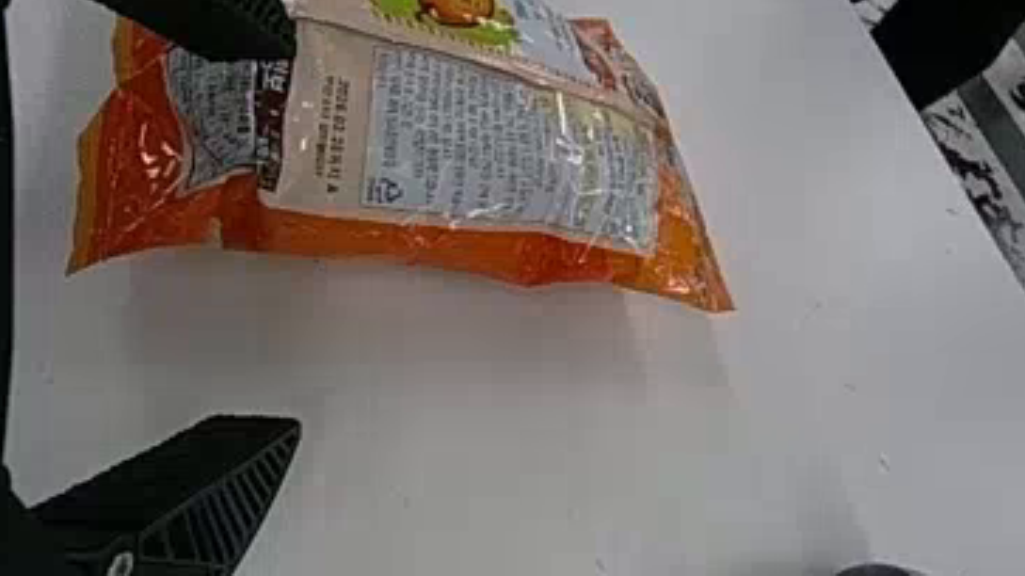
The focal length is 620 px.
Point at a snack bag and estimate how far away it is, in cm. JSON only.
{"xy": [453, 145], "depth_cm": 19.8}
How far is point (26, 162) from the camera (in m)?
0.201
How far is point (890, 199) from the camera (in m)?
0.406
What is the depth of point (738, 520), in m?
0.242
